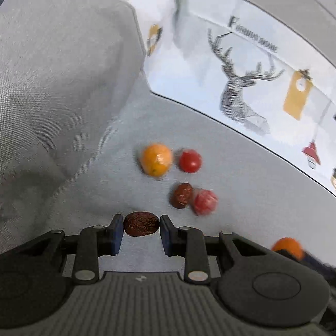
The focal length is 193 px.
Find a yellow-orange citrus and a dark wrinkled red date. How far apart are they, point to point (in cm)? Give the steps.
Yellow-orange citrus: at (156, 159), depth ≈ 21.9 cm
Dark wrinkled red date: at (141, 223), depth ≈ 14.0 cm
Gap in the image plane ≈ 5.6 cm
Depth gap = 21.9 - 14.0 = 7.9 cm
Distance = √(gap in the image plane² + depth gap²) = √(5.6² + 7.9²) = 9.7 cm
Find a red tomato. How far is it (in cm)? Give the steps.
Position in the image: (190, 161)
Edge pixels: (187, 172), (192, 149)
Apparent size = √((192 - 187)² + (172 - 149)²) = 24 px
True size ≈ 3.0 cm
Depth = focal length × true size / apparent size = 193 × 3.0 / 24 = 24.1 cm
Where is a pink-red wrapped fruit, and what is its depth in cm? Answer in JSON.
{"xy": [205, 201], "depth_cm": 21.4}
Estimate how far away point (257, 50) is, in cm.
29.8
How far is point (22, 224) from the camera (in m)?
0.137
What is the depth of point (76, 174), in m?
0.221
